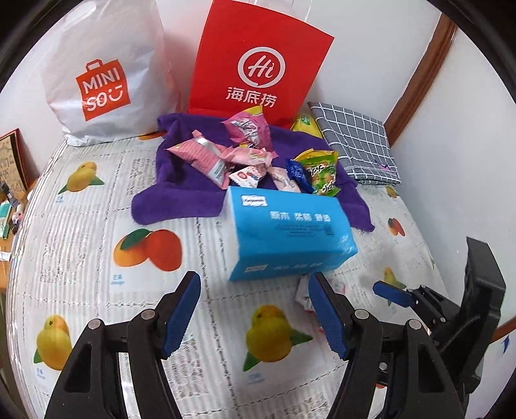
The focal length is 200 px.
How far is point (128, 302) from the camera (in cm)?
15.9
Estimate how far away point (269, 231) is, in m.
0.19
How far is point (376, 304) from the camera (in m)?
0.24
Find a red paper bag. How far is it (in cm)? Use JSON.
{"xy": [258, 64], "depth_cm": 26.0}
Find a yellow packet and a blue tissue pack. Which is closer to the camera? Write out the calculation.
Yellow packet: at (305, 124), depth ≈ 41.6 cm
Blue tissue pack: at (286, 232), depth ≈ 19.4 cm
Depths: 19.4 < 41.6
Answer: blue tissue pack
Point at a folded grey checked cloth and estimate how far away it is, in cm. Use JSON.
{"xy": [354, 141], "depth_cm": 46.2}
